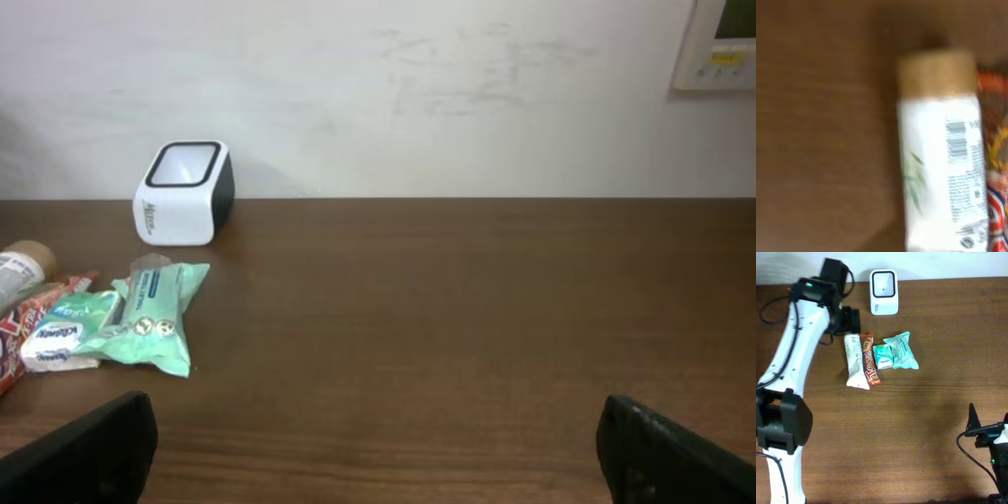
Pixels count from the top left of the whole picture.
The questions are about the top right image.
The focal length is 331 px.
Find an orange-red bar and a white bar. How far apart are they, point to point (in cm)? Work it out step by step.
Orange-red bar: pixel (1004, 198), depth ≈ 22.0 cm
White bar: pixel (940, 198), depth ≈ 19.8 cm
Gap in the image plane ≈ 4.7 cm
Depth gap = 22.0 - 19.8 = 2.2 cm
Distance = sqrt(gap in the image plane^2 + depth gap^2) = sqrt(4.7^2 + 2.2^2) = 5.2 cm
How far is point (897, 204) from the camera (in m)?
0.25
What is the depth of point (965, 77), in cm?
19.3
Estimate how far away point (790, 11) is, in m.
0.23
